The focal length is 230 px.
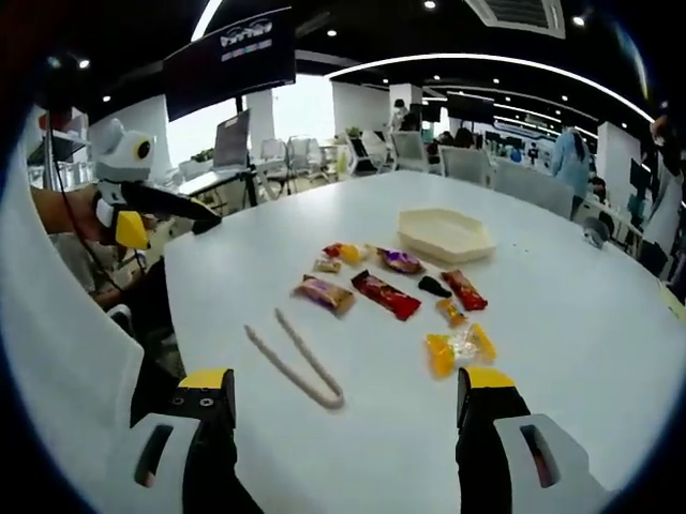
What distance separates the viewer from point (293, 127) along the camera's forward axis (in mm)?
4263

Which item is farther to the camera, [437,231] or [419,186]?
[419,186]

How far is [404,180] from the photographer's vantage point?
2.972 feet

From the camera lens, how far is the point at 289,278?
33.9cm

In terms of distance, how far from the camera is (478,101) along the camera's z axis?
1832 millimetres

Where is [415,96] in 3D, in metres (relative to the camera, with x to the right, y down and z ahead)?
(1.821, -4.521, 4.638)

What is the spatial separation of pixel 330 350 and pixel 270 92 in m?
5.364

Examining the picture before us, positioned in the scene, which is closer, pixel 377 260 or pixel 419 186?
pixel 377 260

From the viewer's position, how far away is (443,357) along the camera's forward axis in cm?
19.9

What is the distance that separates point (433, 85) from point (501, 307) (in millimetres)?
6595

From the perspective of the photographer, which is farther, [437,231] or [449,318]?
[437,231]

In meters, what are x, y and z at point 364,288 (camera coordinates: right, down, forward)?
(0.023, 0.031, 0.298)

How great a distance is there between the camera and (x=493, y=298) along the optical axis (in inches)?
11.00

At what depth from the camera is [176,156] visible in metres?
2.833

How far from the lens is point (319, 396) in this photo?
18.0 centimetres

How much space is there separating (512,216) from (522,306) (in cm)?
46.2

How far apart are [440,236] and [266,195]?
7.121ft

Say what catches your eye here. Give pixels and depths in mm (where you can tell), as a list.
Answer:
- orange-yellow pouch (457, 348): 200 mm
- dark red bar (386, 295): 282 mm
- dark overhead screen (230, 51)
- container (445, 233): 444 mm
